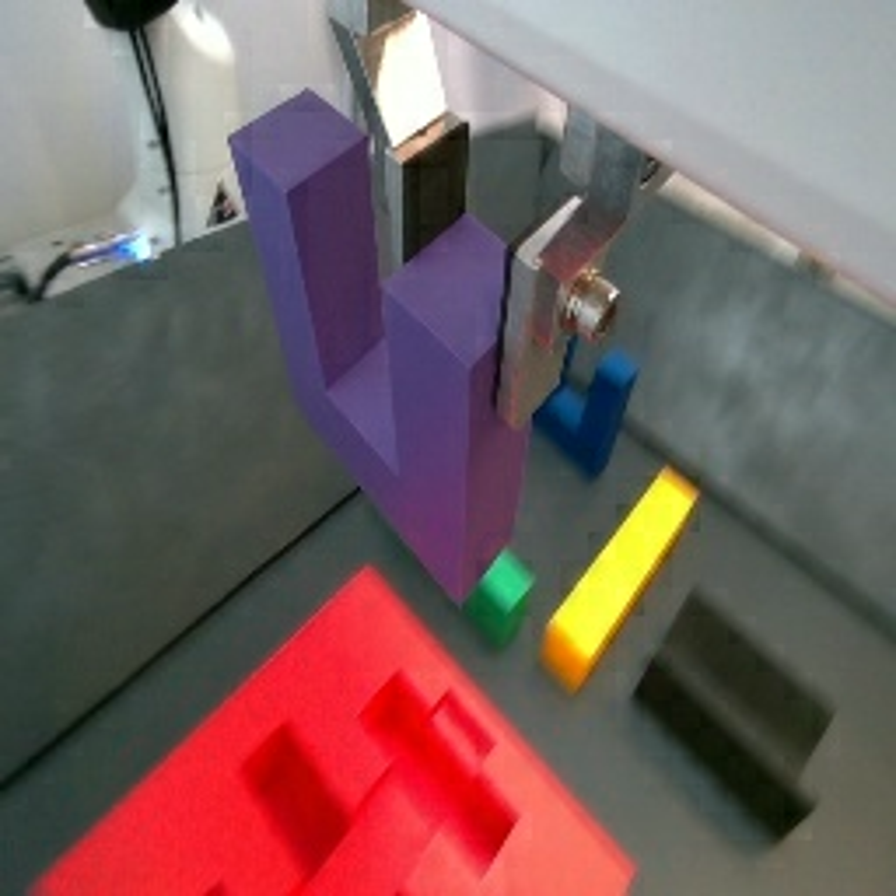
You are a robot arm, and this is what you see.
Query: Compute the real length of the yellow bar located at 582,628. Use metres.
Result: 0.208 m
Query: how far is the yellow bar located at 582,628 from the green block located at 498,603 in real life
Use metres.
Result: 0.068 m
